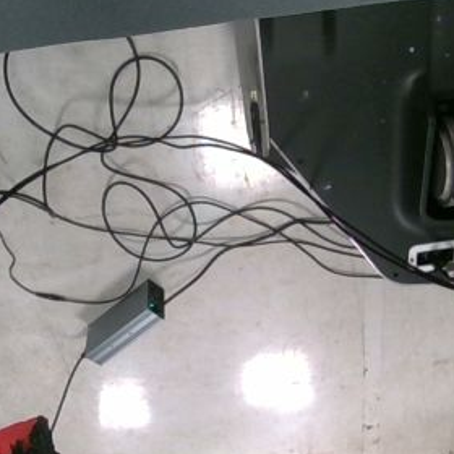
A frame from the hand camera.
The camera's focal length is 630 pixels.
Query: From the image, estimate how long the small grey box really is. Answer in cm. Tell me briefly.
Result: 23 centimetres, roughly.
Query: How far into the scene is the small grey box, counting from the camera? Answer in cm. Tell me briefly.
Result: Roughly 137 centimetres from the viewpoint.
